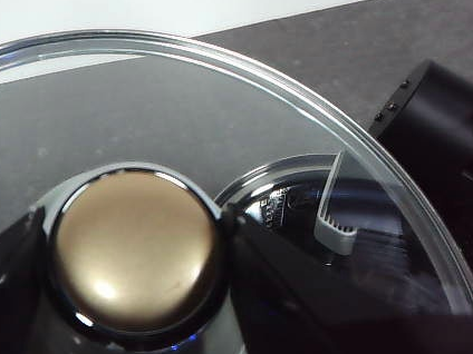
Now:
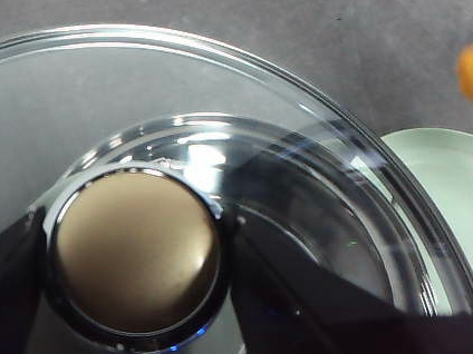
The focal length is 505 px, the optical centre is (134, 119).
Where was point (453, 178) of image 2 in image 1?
out of view
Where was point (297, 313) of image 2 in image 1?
on the gripper
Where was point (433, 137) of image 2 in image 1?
out of view
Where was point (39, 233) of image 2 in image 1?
on the gripper
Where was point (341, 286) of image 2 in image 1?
on the gripper
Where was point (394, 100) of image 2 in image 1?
out of view
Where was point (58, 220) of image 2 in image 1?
moved
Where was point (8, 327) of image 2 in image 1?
on the gripper
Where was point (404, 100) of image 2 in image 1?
out of view
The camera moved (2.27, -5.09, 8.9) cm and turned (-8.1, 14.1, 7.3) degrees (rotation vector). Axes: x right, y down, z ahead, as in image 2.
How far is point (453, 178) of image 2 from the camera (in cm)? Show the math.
In image 1: out of view, so can't triangulate
Depth by eye ≈ 49.4 cm
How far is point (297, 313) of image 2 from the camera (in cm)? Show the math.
In image 1: it moves with the camera, so can't triangulate
Depth by eye ≈ 8.4 cm
